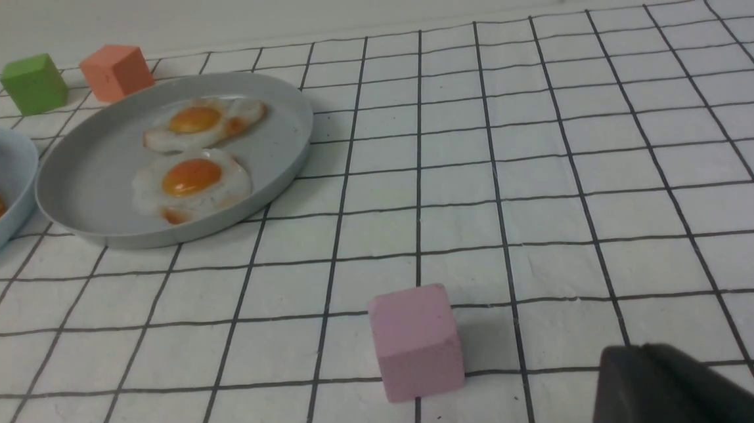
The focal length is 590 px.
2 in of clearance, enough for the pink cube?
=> Yes
